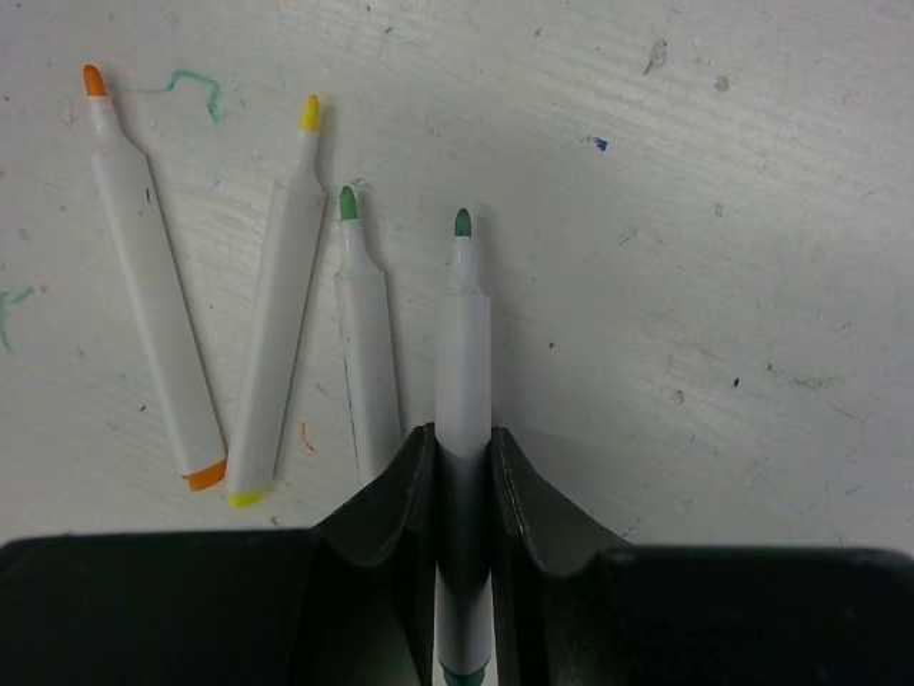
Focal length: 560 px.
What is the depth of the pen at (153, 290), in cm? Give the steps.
Actual span: about 11.2 cm
Edge pixels: (93, 66), (207, 487)
Span in the image = sqrt((207 - 93)^2 + (487 - 66)^2) = 436 px
Depth = focal length * actual span / span in the image = 560 * 11.2 / 436 = 14.4 cm
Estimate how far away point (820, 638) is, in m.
0.031
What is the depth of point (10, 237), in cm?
15.6
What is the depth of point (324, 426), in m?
0.159
